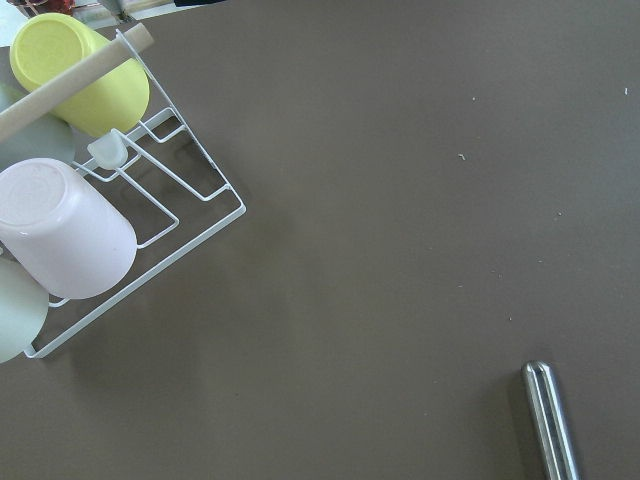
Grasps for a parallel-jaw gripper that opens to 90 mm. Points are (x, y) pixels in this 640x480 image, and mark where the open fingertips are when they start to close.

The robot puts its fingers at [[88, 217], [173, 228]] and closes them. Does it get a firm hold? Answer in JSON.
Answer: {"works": false, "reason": "misses"}

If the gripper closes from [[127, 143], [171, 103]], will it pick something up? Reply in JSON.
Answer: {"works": false, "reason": "finger_hits_object"}

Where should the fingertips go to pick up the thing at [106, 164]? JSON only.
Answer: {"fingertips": [[79, 160], [178, 171]]}

